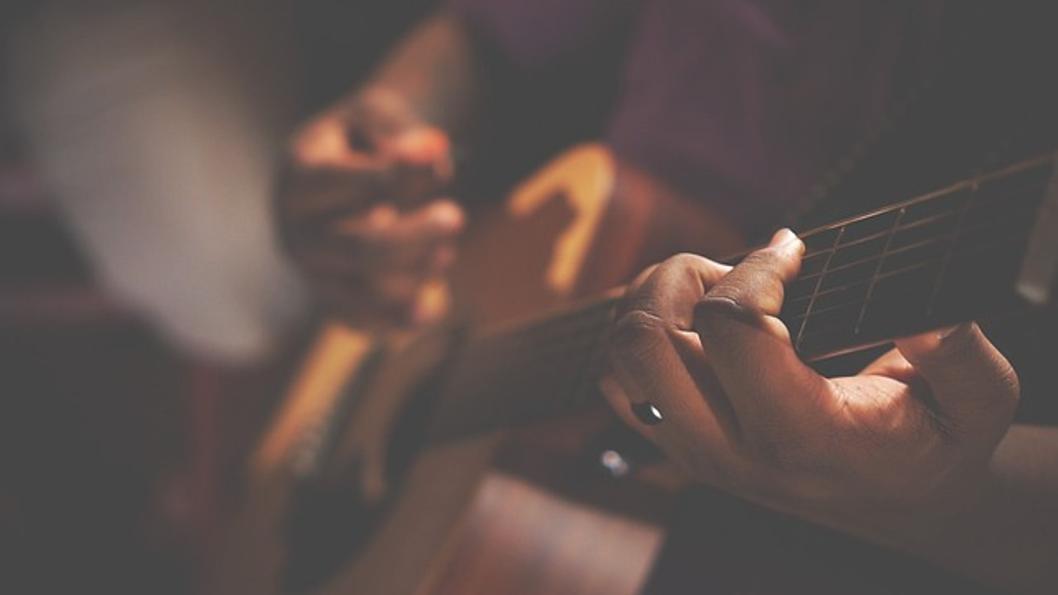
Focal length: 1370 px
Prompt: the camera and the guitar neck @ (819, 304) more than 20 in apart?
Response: yes

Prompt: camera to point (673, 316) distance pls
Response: approximately 29.0 in

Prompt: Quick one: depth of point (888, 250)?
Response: approximately 27.3 in

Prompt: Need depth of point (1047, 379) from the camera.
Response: approximately 29.4 in

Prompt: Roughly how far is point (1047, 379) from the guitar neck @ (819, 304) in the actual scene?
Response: approximately 5.6 in

